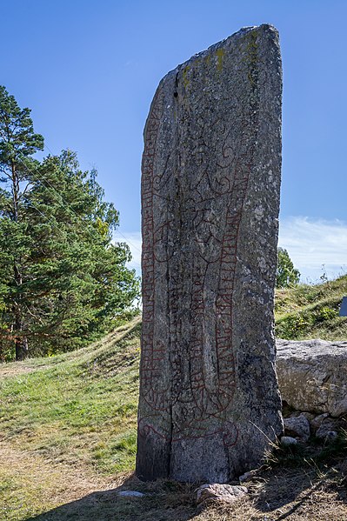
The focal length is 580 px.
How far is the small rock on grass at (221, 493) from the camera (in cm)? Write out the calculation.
Opposite edges: (195, 494), (247, 492)
Physical size ≈ 40.3 cm
Apparent size = √((247 - 195)² + (494 - 492)²) = 52 px
Depth = focal length · physical size / apparent size = 580 · 40.3 / 52 = 449.5 cm
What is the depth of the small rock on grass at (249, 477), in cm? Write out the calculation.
Opposite edges: (238, 480), (257, 471)
Physical size ≈ 17.1 cm
Apparent size = √((257 - 238)² + (480 - 471)²) = 21 px
Depth = focal length · physical size / apparent size = 580 · 17.1 / 21 = 472.3 cm
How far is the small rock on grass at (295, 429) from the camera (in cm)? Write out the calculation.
Opposite edges: (302, 414), (302, 440)
Physical size ≈ 24.5 cm
Apparent size = 440 - 414 = 26 px
Depth = focal length · physical size / apparent size = 580 · 24.5 / 26 = 546.5 cm
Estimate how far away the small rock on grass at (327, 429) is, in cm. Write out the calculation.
Opposite edges: (326, 418), (326, 441)
Physical size ≈ 20.4 cm
Apparent size = 441 - 418 = 23 px
Depth = focal length · physical size / apparent size = 580 · 20.4 / 23 = 514.4 cm
